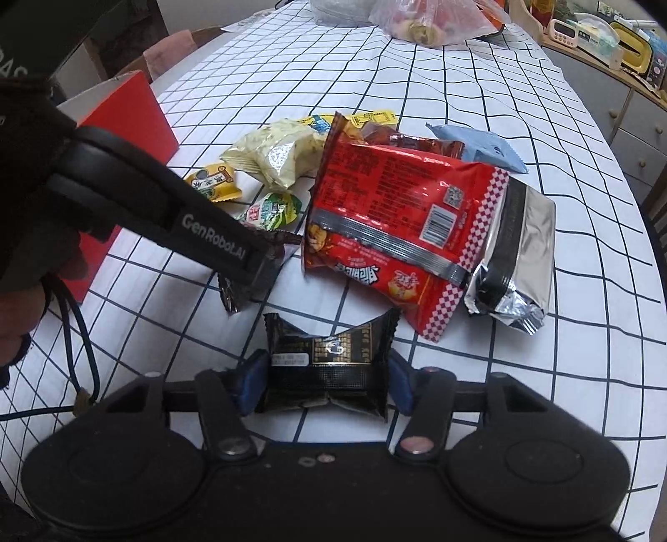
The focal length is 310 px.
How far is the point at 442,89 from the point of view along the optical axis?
1.001 ft

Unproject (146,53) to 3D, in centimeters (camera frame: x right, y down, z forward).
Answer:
(-50.3, -63.7, 56.5)

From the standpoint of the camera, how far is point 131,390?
73 millimetres

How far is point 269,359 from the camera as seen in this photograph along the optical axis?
0.134 m

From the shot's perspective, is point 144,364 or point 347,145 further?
point 144,364

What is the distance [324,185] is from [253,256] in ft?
0.254

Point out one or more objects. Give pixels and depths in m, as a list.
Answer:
- black-and-gold packet (329, 361): 0.132 m

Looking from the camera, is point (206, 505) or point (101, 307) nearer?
point (206, 505)

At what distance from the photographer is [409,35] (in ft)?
1.275

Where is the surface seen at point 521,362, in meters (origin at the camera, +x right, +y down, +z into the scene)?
(0.115, 0.046, 0.154)

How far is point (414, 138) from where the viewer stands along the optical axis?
181 mm

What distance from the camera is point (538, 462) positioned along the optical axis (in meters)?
0.043

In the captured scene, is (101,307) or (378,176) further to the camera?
(101,307)

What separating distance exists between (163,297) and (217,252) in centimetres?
14.1

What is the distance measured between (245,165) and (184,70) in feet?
1.558

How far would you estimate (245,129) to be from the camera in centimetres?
29.8

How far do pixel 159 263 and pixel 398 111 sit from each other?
10.71 inches

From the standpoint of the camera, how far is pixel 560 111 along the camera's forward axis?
278 mm
